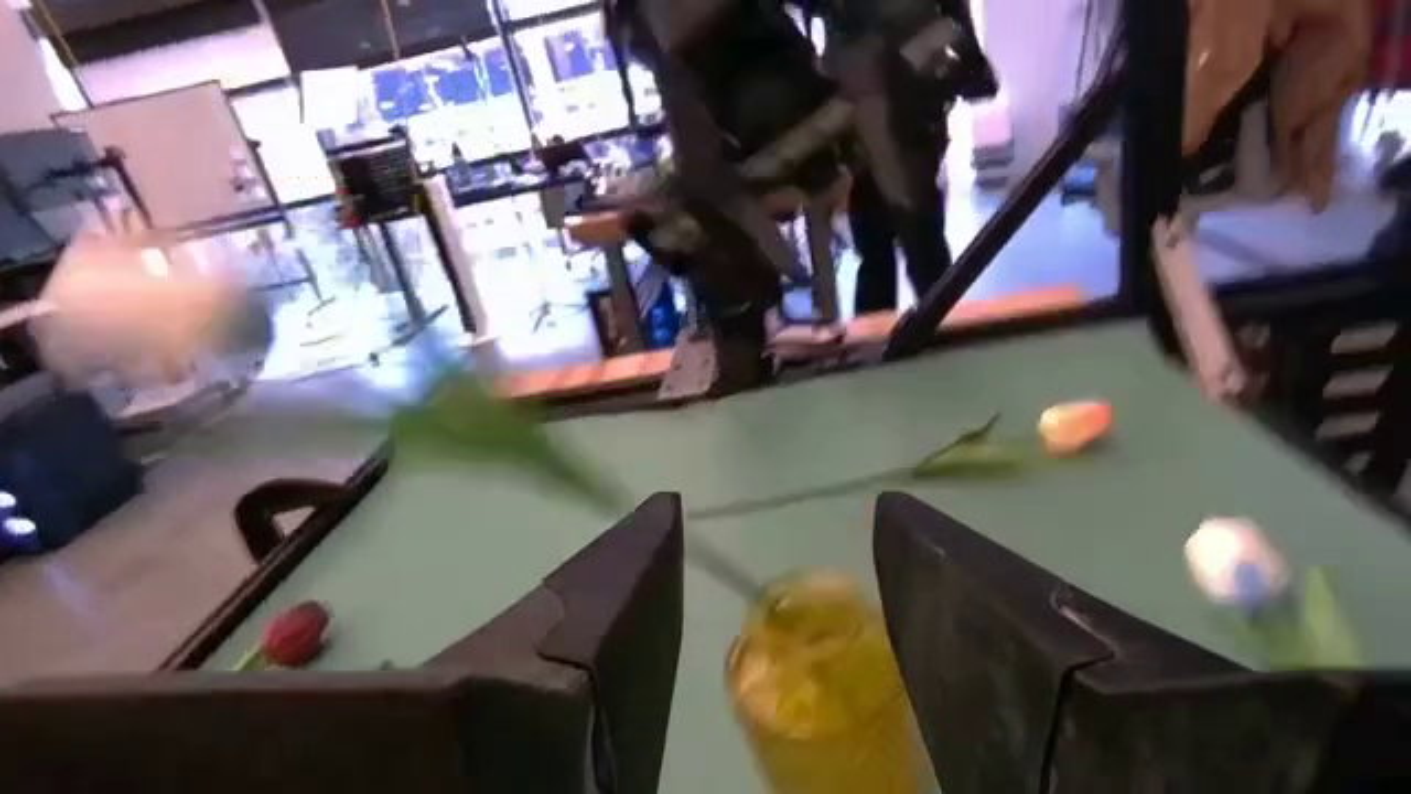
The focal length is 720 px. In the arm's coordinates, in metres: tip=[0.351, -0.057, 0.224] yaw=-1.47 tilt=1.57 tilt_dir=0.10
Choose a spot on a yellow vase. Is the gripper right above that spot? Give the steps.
Yellow vase: at (814, 664)
Going straight down, the gripper lands: below the picture
Gap right in the picture: about 0.007 m
Gap up in the picture: about 0.115 m
Picture right, in the arm's axes = (cos(yaw), sin(yaw)) = (cos(-1.47), sin(-1.47)) = (0.101, -0.995)
Picture up, in the arm's axes = (-sin(yaw), cos(yaw)) = (0.995, 0.101)
Move = gap right * picture right + gap up * picture up = 0.007 * (0.101, -0.995) + 0.115 * (0.995, 0.101) = (0.115, 0.005) m
New position = tip + move = (0.351, -0.057) + (0.115, 0.005) = (0.466, -0.052) m
Distance to move = sqrt(0.115^2 + 0.005^2) = 0.115 m
Lined up (within 0.02 m)? 0.115 >= 0.02, so no
